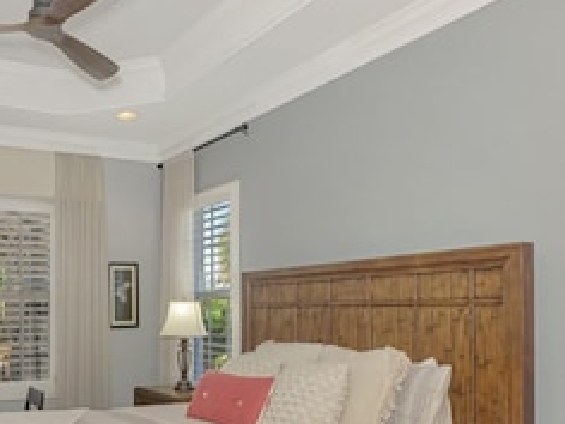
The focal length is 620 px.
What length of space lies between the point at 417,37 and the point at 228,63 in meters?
1.15

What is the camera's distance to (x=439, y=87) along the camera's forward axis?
12.5ft

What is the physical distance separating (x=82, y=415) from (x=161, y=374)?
2519mm

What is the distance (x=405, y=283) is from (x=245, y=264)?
162 centimetres

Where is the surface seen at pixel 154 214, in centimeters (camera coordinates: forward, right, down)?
(609, -128, 2)

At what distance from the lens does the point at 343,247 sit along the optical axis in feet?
13.8

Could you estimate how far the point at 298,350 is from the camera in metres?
3.71

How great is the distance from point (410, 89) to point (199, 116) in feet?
6.51

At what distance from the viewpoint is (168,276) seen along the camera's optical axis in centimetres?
569

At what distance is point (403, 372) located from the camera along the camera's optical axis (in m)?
3.15

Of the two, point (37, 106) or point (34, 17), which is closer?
point (34, 17)

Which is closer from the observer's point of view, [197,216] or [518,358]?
[518,358]

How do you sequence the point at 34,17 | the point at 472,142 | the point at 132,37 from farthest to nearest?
1. the point at 132,37
2. the point at 472,142
3. the point at 34,17

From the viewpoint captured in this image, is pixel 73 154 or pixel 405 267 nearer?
pixel 405 267

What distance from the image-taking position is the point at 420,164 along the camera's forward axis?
3840mm

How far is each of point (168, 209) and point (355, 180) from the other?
2205mm

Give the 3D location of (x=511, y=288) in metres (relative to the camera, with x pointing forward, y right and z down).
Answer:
(3.21, 0.98, 0.38)

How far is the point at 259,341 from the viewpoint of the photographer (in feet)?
15.1

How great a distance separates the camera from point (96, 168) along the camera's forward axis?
567cm

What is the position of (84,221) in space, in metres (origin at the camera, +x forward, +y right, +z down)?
(5.51, -1.81, 0.07)

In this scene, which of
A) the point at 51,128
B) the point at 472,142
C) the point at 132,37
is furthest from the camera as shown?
the point at 51,128

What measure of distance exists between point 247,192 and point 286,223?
1.82 feet

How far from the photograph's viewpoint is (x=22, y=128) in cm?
521
